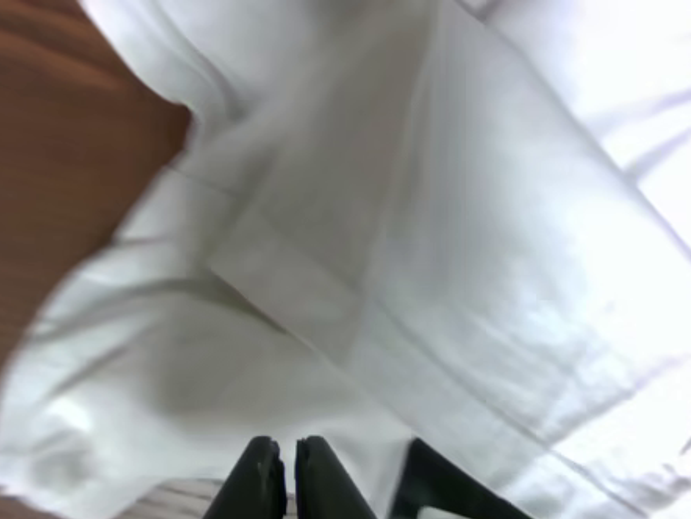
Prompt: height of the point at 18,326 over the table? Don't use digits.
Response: zero centimetres

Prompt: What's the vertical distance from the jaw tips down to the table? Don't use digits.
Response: eight centimetres

